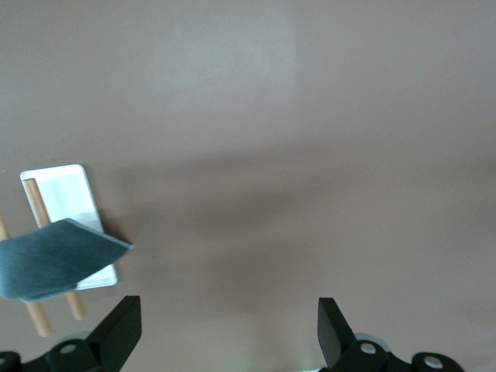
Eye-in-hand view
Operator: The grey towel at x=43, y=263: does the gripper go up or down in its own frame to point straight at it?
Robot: down
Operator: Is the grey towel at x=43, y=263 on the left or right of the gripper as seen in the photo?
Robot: left
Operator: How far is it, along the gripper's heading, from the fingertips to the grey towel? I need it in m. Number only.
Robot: 0.287
